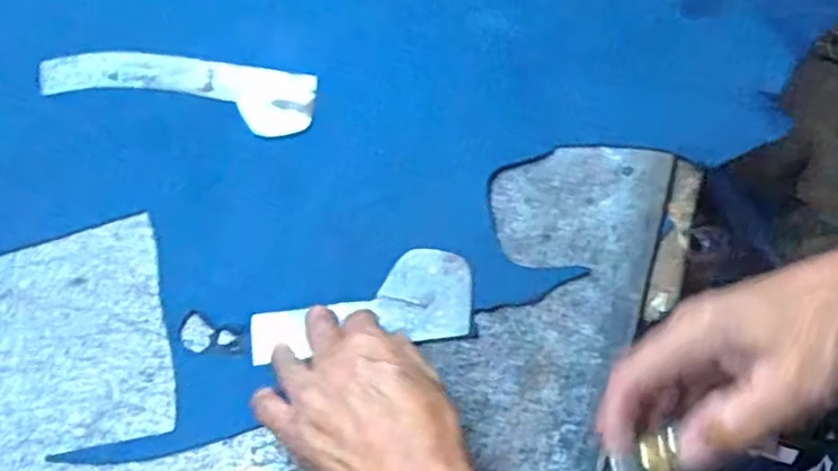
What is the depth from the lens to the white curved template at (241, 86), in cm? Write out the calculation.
Opposite edges: (38, 69), (314, 109)
Actual size parallel to the image plane ~ 21.1 cm
Size in the image = sqrt((314 - 38)**2 + (109 - 69)**2) = 279 px
Focal length ~ 730 px
Depth = focal length * actual size / size in the image = 730 * 21.1 / 279 = 55.2 cm
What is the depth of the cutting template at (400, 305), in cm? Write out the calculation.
Opposite edges: (250, 320), (472, 288)
Actual size parallel to the image plane ~ 14.4 cm
Size in the image = sqrt((472 - 250)**2 + (320 - 288)**2) = 224 px
Depth = focal length * actual size / size in the image = 730 * 14.4 / 224 = 46.9 cm
